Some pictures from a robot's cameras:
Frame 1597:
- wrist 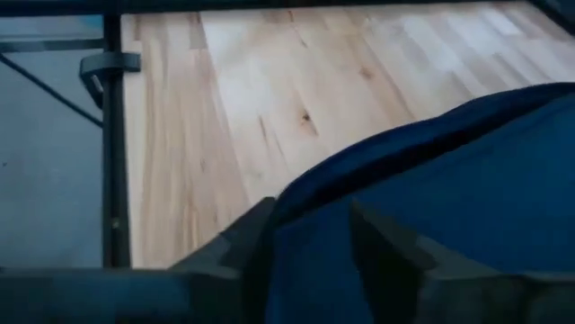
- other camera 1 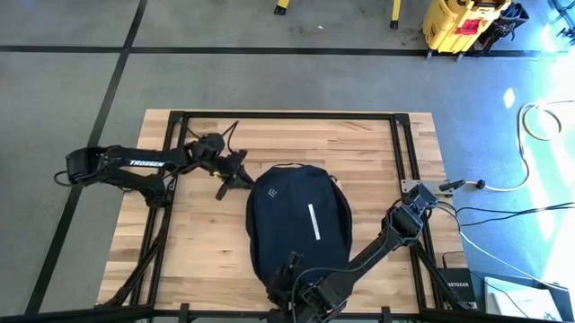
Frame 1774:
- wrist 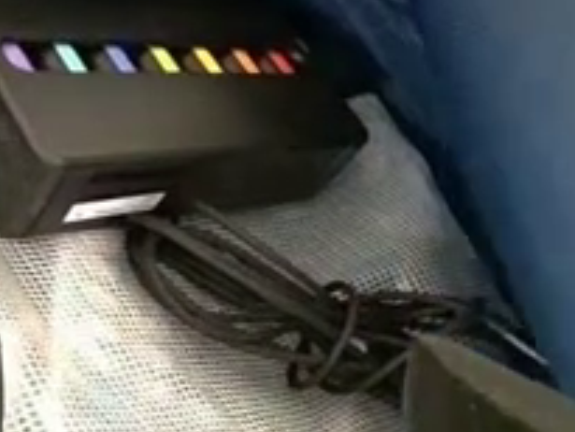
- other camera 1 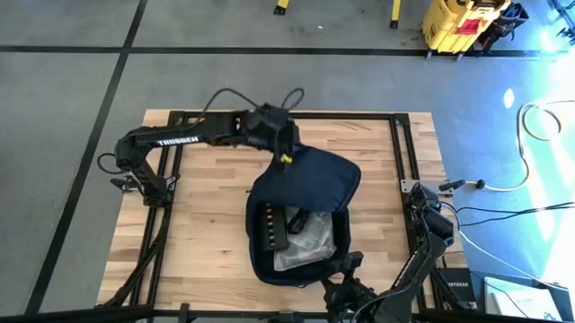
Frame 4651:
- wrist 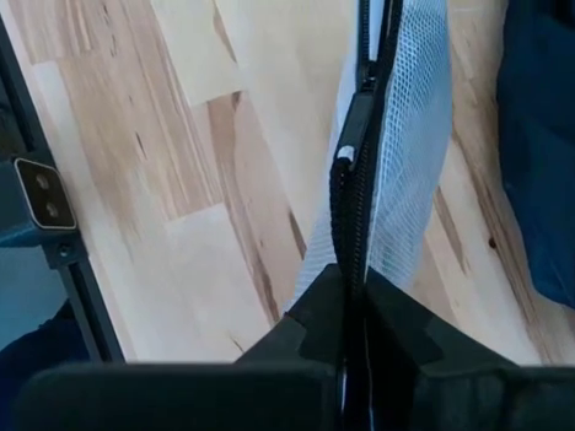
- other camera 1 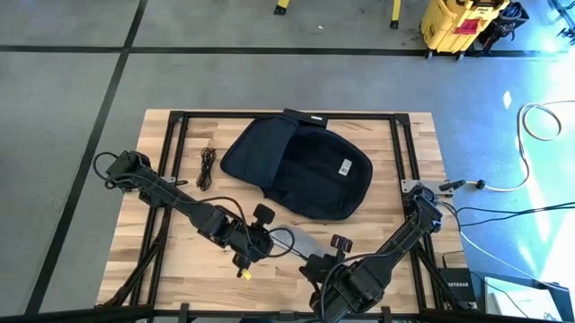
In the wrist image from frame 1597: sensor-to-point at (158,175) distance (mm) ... 259
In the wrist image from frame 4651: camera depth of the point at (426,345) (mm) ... 62
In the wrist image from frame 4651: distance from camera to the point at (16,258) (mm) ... 840
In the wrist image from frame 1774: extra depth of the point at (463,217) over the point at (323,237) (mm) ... 65
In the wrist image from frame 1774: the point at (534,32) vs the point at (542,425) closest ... point at (542,425)
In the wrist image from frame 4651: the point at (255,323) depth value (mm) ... 277
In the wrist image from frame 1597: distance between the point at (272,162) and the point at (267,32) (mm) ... 205
